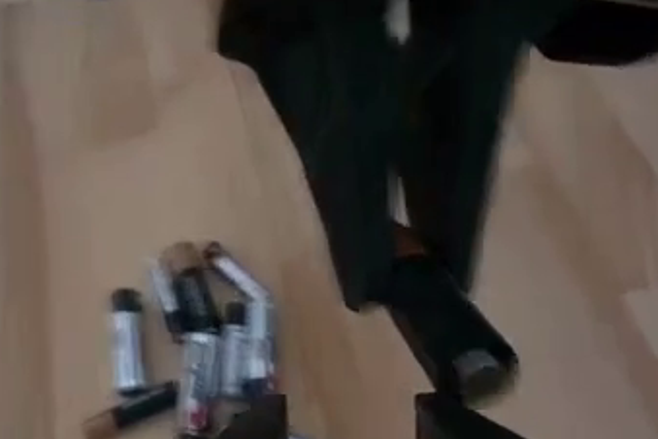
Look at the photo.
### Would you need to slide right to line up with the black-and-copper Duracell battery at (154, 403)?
No.

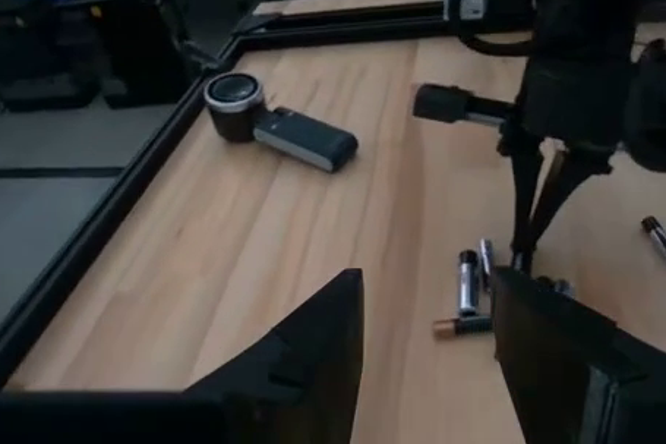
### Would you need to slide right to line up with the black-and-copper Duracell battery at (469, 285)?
Yes.

